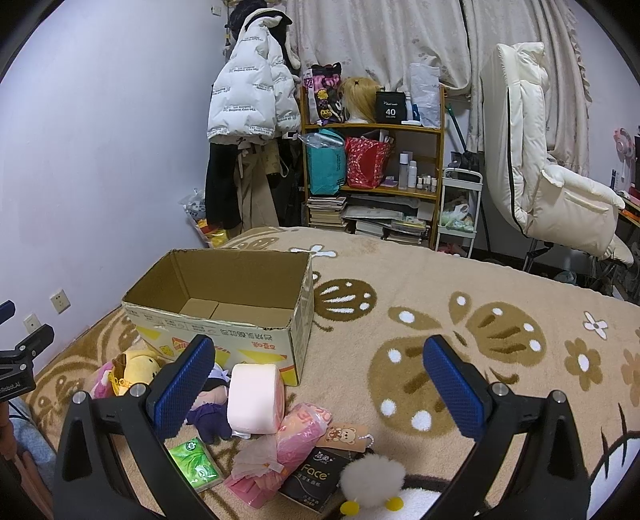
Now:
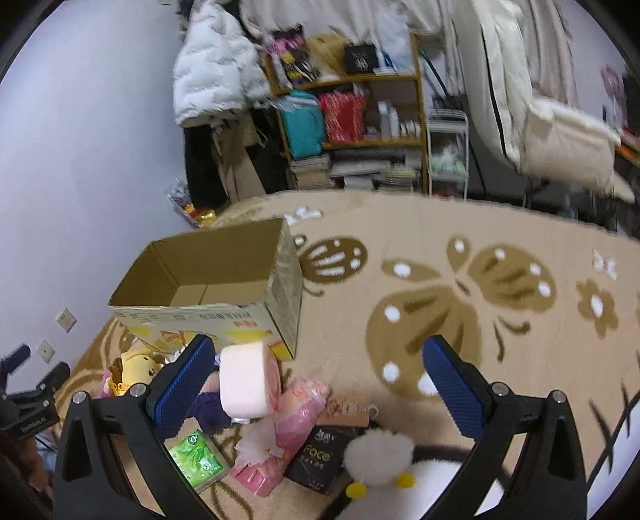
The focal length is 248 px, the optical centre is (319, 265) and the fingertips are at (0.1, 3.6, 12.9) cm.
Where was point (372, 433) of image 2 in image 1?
[370, 457]
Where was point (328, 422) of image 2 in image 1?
[327, 445]
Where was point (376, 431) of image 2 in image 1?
[374, 456]
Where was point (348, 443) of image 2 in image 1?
[346, 465]
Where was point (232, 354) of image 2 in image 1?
[244, 372]
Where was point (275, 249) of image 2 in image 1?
[300, 282]
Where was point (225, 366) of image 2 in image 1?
[236, 382]
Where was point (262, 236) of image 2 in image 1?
[287, 267]
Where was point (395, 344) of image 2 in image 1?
[394, 383]
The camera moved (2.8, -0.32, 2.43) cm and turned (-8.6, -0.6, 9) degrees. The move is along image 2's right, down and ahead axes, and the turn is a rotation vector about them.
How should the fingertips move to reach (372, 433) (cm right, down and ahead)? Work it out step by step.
Same point in image 1: (370, 457)
Lens distortion: too large to triangulate
Depth by eye ~ 16.8 cm
Right of the camera ~ 4.5 cm
Down from the camera ~ 14.1 cm
From the fingertips = (right, down, depth) - fingertips = (4.5, 14.1, 16.8) - (0.1, 3.6, 12.9) = (4.4, 10.5, 3.9) cm
Between the fingers? no
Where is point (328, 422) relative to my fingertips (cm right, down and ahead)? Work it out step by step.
Same point in image 1: (327, 445)
Lens distortion: too large to triangulate
Depth by eye ~ 20.0 cm
Right of the camera ~ 0.9 cm
Down from the camera ~ 14.8 cm
From the fingertips = (right, down, depth) - fingertips = (0.9, 14.8, 20.0) - (0.1, 3.6, 12.9) = (0.8, 11.2, 7.1) cm
Between the fingers? no
